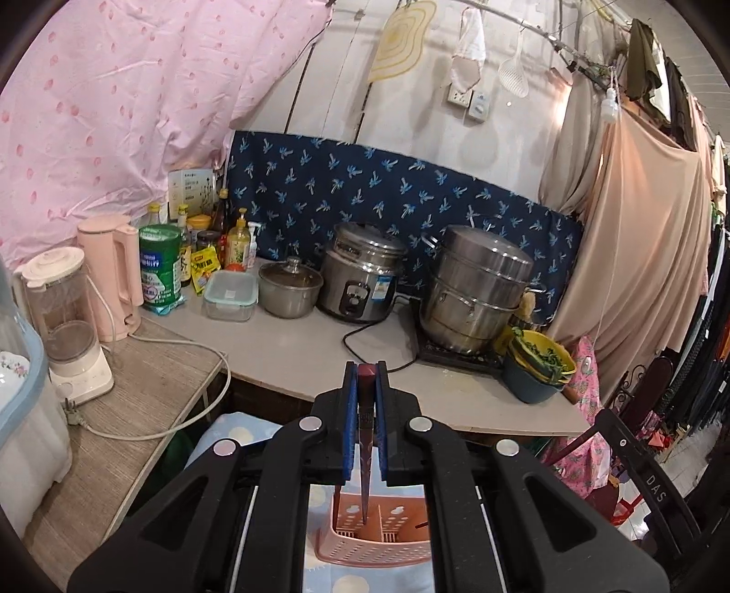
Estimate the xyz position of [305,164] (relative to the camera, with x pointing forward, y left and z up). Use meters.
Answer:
(0.911, 0.215, 0.469)

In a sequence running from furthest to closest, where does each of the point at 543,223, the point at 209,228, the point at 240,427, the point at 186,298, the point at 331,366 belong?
1. the point at 543,223
2. the point at 209,228
3. the point at 186,298
4. the point at 331,366
5. the point at 240,427

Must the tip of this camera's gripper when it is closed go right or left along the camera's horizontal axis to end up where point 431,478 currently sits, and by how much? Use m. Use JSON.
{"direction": "right", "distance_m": 0.017}

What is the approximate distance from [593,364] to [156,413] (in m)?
1.342

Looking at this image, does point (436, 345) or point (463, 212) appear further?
point (463, 212)

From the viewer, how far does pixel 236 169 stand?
3.042 ft

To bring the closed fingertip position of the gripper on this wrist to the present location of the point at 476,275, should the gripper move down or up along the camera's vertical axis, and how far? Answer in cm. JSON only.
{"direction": "up", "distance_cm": 8.4}

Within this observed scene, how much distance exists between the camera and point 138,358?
409 millimetres

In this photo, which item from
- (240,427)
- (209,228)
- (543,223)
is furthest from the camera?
(543,223)

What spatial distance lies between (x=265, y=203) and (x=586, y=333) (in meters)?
1.440

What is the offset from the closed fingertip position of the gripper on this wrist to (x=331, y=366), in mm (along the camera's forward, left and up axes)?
(504, 79, -131)

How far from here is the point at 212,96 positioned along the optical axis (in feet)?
1.988

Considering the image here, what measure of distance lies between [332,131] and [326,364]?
0.855 m

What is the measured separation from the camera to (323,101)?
2.949 ft

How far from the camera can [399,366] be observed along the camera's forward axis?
2.282ft

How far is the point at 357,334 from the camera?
2.601 ft

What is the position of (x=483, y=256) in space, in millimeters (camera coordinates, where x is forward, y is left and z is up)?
(641, -289, 96)

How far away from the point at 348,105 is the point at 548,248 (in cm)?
95.3

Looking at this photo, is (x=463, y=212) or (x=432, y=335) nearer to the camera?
(x=432, y=335)

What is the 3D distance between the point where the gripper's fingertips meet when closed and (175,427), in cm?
38.4

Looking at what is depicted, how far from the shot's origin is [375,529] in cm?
26.0

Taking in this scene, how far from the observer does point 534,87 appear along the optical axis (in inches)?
31.66

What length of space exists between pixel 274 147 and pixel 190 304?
0.626 meters

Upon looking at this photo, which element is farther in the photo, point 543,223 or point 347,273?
point 543,223

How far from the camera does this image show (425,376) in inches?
27.44

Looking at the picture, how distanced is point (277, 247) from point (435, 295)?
0.668 m

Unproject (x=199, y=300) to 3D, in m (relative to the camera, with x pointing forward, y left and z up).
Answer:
(0.705, 0.477, -0.013)
